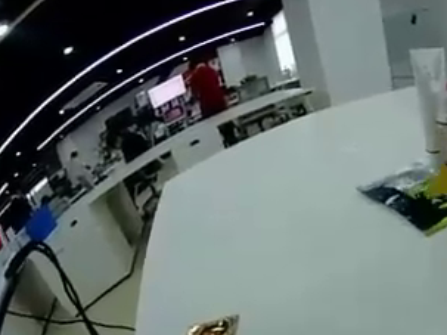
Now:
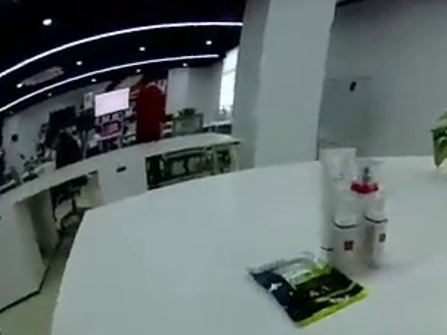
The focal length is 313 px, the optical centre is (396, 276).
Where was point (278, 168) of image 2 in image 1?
[359, 101]
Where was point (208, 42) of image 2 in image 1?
[249, 13]
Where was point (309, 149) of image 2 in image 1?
[385, 84]
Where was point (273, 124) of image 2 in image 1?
[342, 69]
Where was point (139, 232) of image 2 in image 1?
[225, 180]
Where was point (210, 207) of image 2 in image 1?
[297, 143]
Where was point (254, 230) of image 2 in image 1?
[349, 152]
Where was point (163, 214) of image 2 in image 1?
[248, 161]
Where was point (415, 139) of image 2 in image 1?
out of view
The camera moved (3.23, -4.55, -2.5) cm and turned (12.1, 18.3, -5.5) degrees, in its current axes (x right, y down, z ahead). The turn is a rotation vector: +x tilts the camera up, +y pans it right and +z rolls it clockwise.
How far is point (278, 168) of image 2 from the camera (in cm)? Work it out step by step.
Match in image 1: (359, 101)
Lens distortion: too large to triangulate
Depth by eye ≈ 109.1 cm
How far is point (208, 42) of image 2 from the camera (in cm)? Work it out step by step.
Match in image 1: (249, 13)
Lens distortion: too large to triangulate
Depth by eye ≈ 384.4 cm
